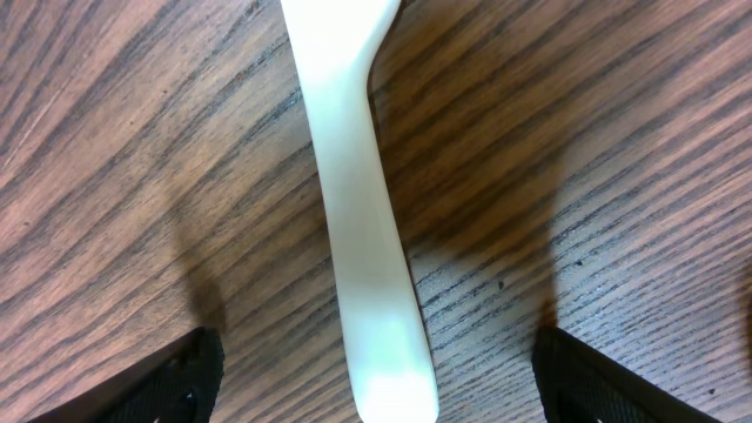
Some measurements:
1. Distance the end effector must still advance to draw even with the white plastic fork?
Something like 0.6 centimetres.
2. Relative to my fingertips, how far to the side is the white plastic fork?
My estimate is 0.6 centimetres to the left.
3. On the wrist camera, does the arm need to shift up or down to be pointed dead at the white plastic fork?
The answer is up.
